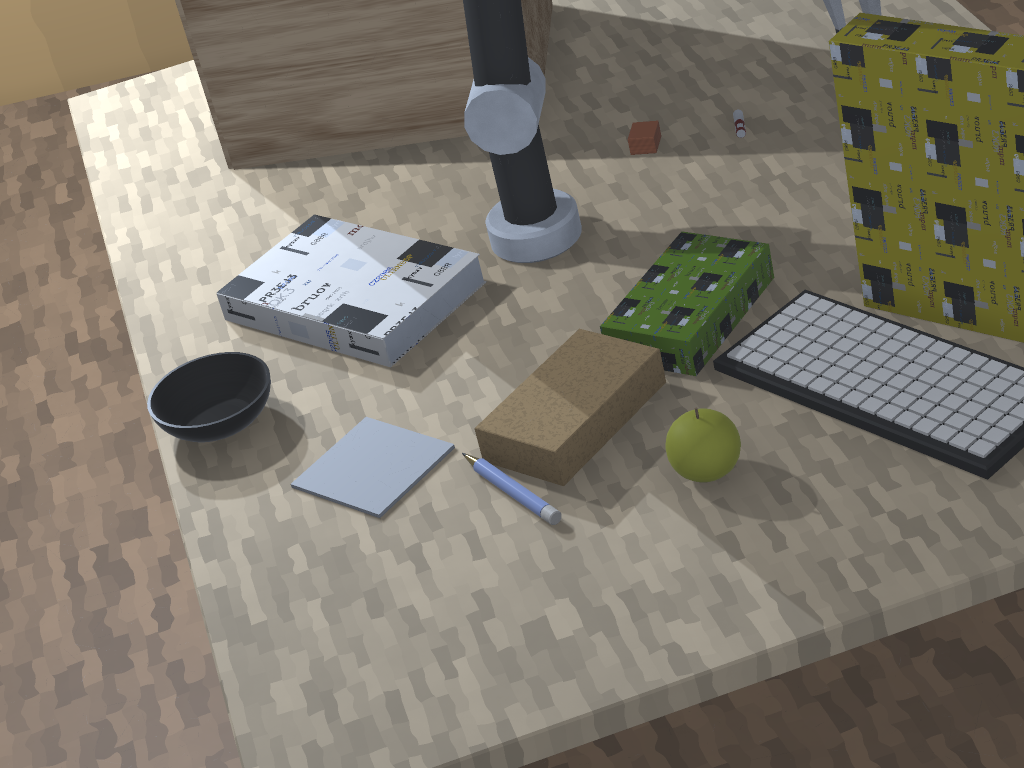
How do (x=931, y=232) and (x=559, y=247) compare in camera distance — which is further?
(x=559, y=247)

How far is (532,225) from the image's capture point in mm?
2219

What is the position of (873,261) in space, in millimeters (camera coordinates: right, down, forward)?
(327, -111, 2009)

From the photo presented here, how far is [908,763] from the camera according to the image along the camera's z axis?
255.6 cm

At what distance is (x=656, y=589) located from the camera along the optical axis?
1788mm

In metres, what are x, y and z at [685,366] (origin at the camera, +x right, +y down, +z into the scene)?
(0.157, -0.016, 2.013)

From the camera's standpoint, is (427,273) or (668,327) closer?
(668,327)

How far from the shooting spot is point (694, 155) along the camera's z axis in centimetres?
233.6

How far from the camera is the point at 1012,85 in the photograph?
5.912 feet

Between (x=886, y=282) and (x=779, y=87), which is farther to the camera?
(x=779, y=87)

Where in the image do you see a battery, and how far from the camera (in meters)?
[739,123], 2.350 meters

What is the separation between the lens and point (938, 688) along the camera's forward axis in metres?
2.64

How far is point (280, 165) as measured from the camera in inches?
98.60

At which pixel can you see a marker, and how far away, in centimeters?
(514, 489), 191.2 centimeters

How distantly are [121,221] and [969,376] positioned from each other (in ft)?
3.34

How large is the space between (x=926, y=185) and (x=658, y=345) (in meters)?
0.28

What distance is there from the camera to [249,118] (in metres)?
2.48

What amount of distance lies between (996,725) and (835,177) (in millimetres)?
729

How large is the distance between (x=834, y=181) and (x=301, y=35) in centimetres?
60.7
